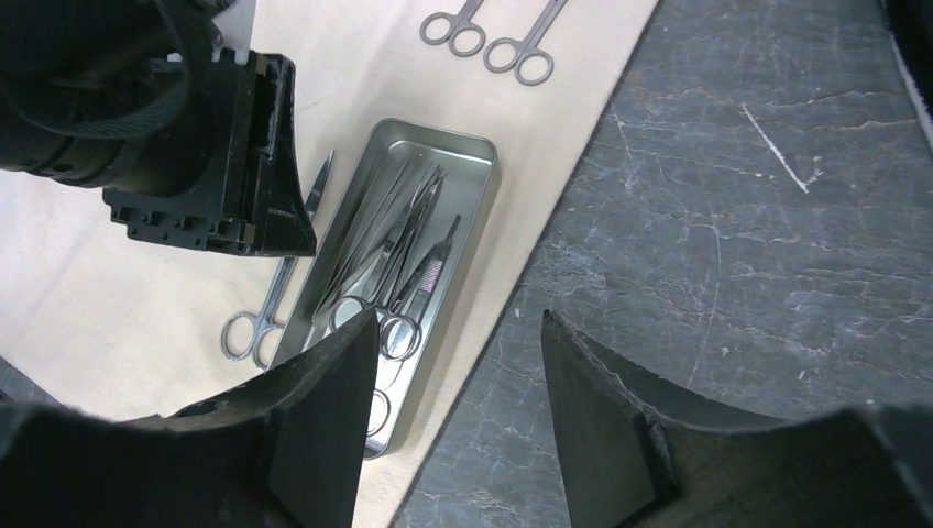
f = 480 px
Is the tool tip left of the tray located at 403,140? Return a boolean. False
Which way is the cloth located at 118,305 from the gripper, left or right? Left.
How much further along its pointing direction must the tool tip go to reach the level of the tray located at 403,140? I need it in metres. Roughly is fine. 0.20 m.
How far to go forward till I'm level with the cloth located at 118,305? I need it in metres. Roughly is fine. 0.11 m.
